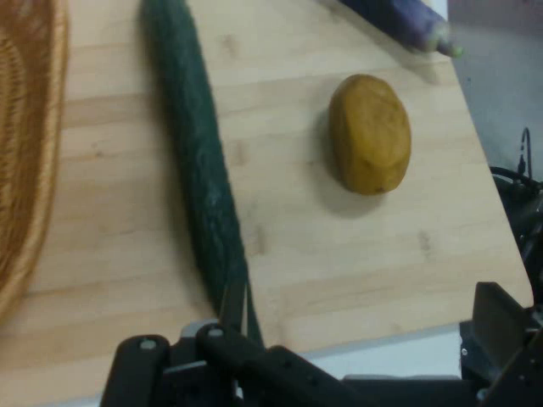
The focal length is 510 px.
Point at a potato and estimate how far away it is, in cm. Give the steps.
Location: (370, 134)
Endpoints: (369, 75), (369, 195)
Size in the image = 195 - 75 = 120 px
True size ≈ 9.0 cm
Depth = focal length * true size / size in the image = 510 * 9.0 / 120 = 38.2 cm
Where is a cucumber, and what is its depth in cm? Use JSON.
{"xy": [198, 170], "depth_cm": 35.3}
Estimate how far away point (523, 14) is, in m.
1.338
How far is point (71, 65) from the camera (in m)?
0.420
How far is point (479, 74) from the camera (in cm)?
127.1
